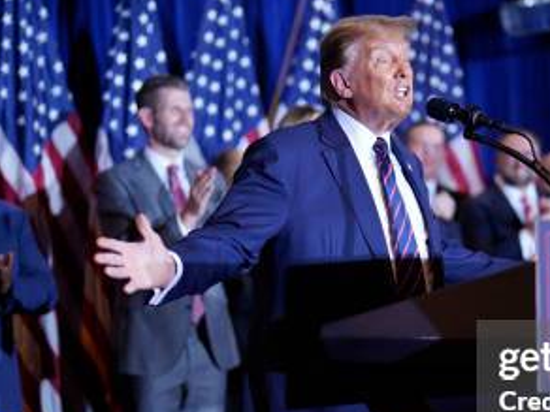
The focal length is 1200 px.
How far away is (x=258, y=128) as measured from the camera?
18.2 feet

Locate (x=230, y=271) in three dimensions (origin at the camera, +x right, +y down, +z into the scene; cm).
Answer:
(-8, 12, 214)

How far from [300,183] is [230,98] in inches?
125

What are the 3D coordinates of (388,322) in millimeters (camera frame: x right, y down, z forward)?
(193, 198, 2023)

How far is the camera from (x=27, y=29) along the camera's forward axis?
488 centimetres

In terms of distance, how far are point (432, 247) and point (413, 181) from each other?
0.14 m

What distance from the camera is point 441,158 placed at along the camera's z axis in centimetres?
605

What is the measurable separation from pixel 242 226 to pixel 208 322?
6.87 feet

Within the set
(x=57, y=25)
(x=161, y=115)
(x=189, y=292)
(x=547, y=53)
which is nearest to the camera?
(x=189, y=292)

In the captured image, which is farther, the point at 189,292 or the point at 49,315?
the point at 49,315

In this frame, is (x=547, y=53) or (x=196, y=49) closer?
(x=196, y=49)

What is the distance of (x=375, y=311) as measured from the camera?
202 centimetres

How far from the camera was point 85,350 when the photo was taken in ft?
16.2

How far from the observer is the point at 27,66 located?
4871 mm

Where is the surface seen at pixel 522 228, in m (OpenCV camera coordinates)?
(1.10, 0.10, 5.29)

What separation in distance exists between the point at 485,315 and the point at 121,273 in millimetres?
637

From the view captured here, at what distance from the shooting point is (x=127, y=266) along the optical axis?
1915 mm

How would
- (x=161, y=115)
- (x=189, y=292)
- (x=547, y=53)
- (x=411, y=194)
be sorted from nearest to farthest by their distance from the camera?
1. (x=189, y=292)
2. (x=411, y=194)
3. (x=161, y=115)
4. (x=547, y=53)

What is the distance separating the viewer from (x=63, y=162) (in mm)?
4962

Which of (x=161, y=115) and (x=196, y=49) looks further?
(x=196, y=49)

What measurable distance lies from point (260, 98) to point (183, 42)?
1.54 feet

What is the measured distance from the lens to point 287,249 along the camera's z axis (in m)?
2.29

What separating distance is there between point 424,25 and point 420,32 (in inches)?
2.1
